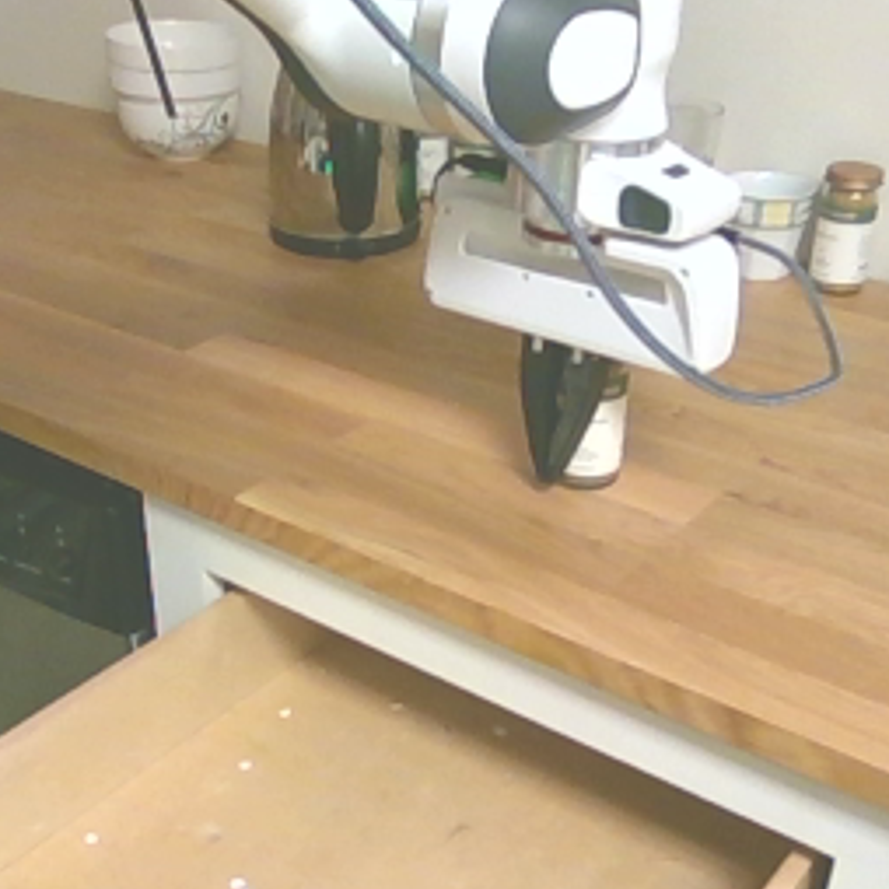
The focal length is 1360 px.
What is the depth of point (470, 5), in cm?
63.2
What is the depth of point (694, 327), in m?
0.74
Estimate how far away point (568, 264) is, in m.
0.78
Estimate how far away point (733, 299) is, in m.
0.75
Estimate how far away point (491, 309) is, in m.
0.83
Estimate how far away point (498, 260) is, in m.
0.81
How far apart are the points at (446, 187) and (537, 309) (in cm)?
10.1
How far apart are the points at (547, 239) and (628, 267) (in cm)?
4.8
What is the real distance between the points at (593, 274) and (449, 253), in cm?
10.2
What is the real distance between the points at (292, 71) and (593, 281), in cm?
20.5
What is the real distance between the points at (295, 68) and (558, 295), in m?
0.20
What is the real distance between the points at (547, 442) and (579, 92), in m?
0.25
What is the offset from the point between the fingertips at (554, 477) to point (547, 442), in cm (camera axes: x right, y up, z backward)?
-0.6, 2.1, 1.3
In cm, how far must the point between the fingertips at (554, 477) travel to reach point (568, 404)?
5.9
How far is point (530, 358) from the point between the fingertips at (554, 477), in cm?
8.2
